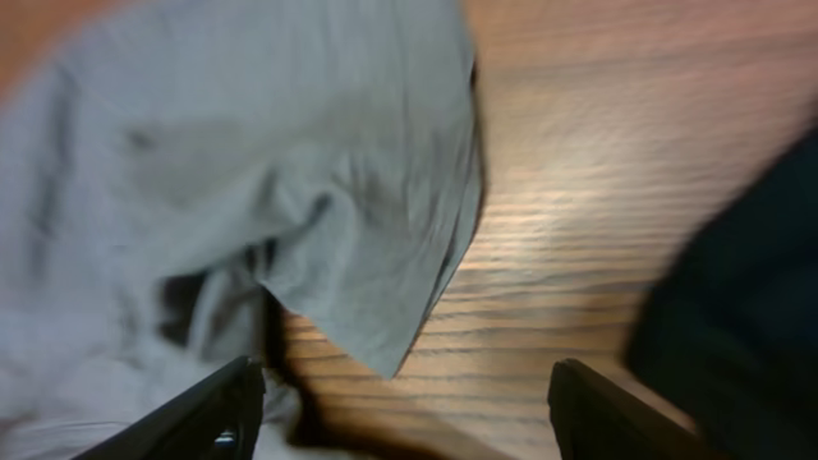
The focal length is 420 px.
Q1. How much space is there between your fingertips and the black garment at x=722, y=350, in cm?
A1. 12.4

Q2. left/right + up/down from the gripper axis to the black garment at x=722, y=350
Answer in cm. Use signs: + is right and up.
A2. (11.3, -2.9)

